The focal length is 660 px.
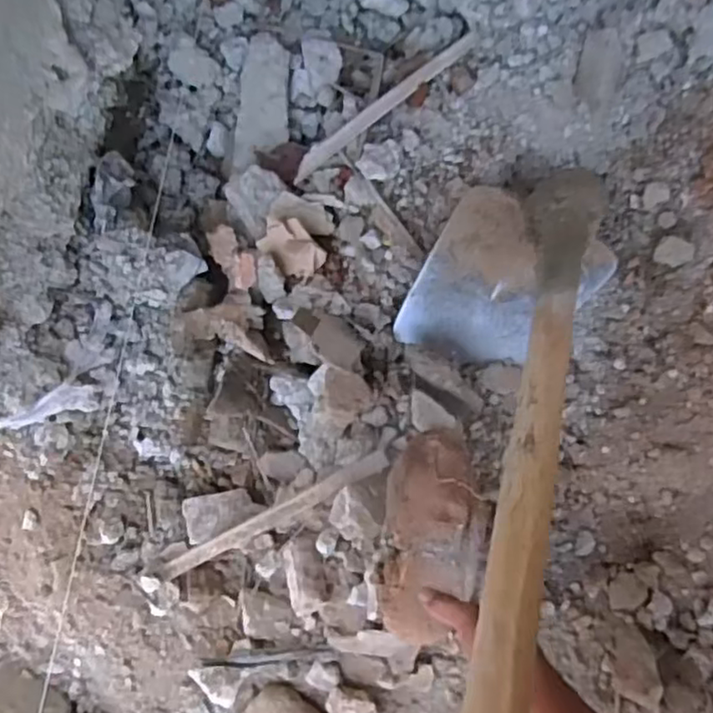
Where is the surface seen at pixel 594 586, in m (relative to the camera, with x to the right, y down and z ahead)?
(0.276, 0.267, 0.761)

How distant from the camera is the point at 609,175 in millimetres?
730

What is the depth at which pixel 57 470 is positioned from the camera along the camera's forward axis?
0.73m

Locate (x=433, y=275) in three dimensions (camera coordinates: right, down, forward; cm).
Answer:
(8.4, -8.9, 71.5)

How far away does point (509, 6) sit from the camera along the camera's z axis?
73.3 cm

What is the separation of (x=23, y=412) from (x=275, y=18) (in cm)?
53.2

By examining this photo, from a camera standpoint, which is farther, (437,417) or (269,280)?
(269,280)

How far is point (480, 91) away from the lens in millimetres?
727

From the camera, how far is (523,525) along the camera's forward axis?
374 mm

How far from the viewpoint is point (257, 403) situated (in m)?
0.76

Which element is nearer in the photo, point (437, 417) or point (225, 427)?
point (437, 417)

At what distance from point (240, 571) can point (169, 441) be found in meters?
0.17

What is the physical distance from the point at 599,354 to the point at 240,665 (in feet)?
1.78

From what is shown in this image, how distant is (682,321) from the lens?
752mm

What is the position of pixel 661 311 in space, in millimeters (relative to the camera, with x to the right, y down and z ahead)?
(349, -51, 752)

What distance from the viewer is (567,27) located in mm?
723

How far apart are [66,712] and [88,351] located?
47.9cm

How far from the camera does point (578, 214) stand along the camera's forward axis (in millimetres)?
577

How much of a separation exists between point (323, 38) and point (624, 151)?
36.6cm

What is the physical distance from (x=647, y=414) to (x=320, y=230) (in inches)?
16.68
